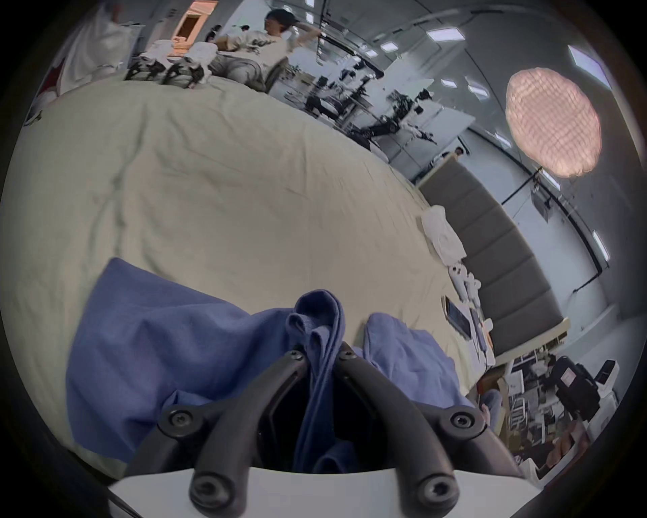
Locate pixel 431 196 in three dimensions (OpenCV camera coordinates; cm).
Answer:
(67.6, -39.5, 104.5)

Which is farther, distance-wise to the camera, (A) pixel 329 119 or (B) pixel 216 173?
(A) pixel 329 119

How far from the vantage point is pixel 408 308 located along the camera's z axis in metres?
0.301

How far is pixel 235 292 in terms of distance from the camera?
6.12 inches

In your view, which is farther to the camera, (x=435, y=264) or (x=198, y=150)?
(x=435, y=264)

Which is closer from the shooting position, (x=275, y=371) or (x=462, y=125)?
(x=275, y=371)

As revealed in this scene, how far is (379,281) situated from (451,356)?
9.58 inches

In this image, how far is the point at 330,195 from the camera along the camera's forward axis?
1.176ft

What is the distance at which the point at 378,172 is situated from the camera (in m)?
0.722

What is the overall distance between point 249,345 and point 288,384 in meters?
0.070

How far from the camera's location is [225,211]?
0.196 m

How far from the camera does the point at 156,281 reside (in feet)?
0.367

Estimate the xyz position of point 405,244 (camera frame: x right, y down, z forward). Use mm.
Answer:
(203, -37, 447)

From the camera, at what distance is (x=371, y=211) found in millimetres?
435

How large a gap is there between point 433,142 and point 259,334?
301.4 centimetres

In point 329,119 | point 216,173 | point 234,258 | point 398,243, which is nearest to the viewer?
point 234,258

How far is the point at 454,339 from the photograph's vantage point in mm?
351

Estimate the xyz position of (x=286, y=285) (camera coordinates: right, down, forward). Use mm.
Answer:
(-38, 26, 193)

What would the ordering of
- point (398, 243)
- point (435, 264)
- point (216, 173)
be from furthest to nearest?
point (435, 264)
point (398, 243)
point (216, 173)

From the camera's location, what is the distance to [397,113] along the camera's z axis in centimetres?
201.1

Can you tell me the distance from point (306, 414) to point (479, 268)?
975mm

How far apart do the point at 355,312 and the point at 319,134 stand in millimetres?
646

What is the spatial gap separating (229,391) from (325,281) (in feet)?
0.513
